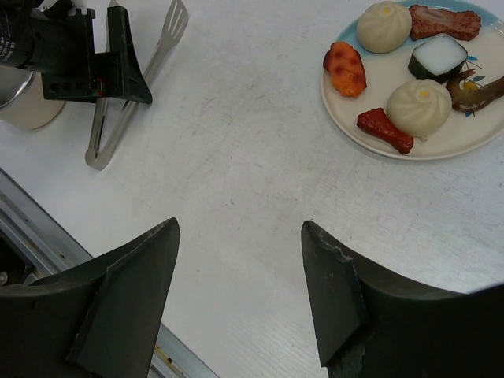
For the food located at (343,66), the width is 4 cm.
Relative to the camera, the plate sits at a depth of 31 cm.
